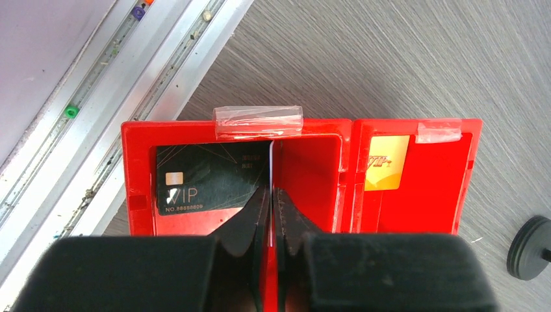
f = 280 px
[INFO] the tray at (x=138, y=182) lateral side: left
